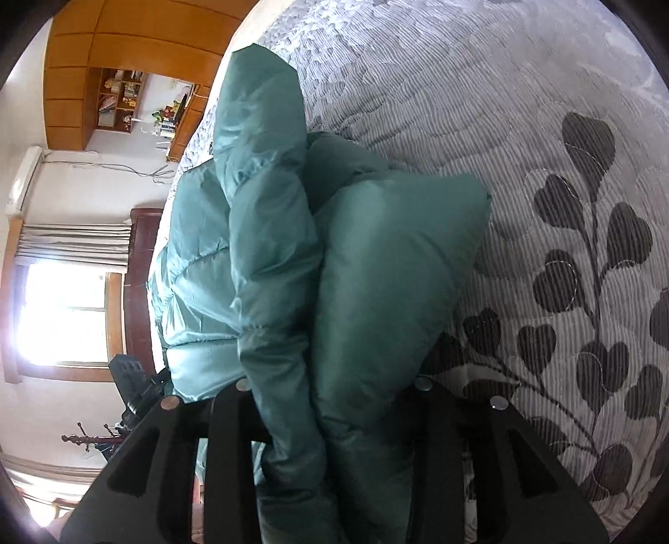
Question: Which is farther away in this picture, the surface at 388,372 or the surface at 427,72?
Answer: The surface at 427,72.

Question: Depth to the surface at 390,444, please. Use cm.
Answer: 7.4 cm.

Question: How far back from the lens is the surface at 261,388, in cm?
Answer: 7.0 cm.

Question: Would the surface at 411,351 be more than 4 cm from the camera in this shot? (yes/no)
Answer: Yes.

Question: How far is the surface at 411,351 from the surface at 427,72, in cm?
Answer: 13.3 cm.

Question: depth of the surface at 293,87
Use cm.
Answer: 8.3 cm.

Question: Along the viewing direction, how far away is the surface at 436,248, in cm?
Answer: 6.8 cm.

